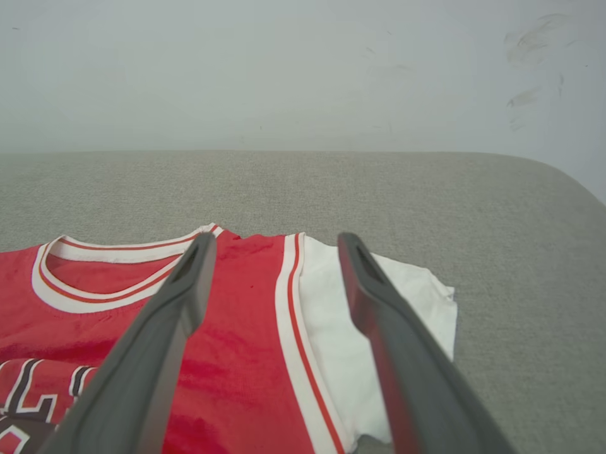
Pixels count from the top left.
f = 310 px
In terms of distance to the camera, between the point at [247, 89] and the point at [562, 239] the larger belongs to the point at [247, 89].
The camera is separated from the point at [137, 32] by 46 cm.
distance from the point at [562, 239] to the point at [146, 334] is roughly 36 cm
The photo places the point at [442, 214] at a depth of 31 cm.
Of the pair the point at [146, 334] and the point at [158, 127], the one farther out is the point at [158, 127].
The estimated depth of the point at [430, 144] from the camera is 57 cm.
